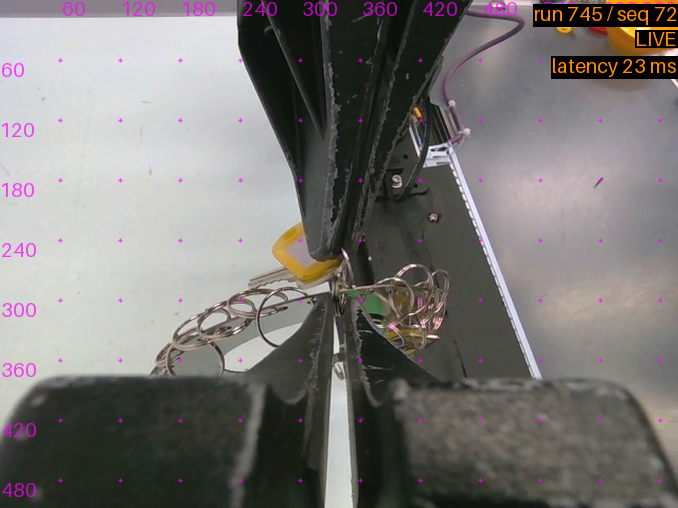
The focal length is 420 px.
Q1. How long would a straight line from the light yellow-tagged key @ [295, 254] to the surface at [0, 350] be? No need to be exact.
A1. Around 0.32 m, point to point.

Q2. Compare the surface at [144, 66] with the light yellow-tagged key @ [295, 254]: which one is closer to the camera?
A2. The light yellow-tagged key @ [295, 254] is nearer the lens.

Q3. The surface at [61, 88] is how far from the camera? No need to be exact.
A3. 0.47 m from the camera.

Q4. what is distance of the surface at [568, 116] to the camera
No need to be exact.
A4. Roughly 0.53 m from the viewpoint.

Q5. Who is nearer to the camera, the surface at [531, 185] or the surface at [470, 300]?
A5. It looks like the surface at [470, 300] is nearer.

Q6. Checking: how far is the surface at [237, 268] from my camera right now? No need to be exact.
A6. Somewhere near 0.38 m.

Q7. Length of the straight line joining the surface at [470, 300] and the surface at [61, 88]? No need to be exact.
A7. approx 0.51 m

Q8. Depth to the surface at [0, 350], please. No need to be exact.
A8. 0.33 m.

